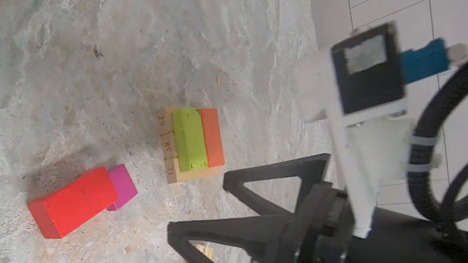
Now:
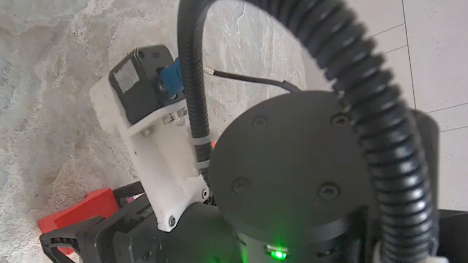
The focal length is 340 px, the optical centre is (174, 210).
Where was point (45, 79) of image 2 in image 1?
[28, 50]
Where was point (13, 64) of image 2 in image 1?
out of view
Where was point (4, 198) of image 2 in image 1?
out of view
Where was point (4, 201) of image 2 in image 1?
out of view
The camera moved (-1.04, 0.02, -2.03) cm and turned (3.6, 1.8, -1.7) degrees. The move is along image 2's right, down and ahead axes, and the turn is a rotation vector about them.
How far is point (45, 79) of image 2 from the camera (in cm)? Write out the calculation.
Same point in image 1: (28, 50)
Lens distortion: small, but non-square pixels can throw off triangulation
Estimated depth: about 29.5 cm
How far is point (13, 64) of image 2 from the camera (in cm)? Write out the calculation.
Same point in image 1: out of view, so can't triangulate
Estimated depth: about 27.6 cm
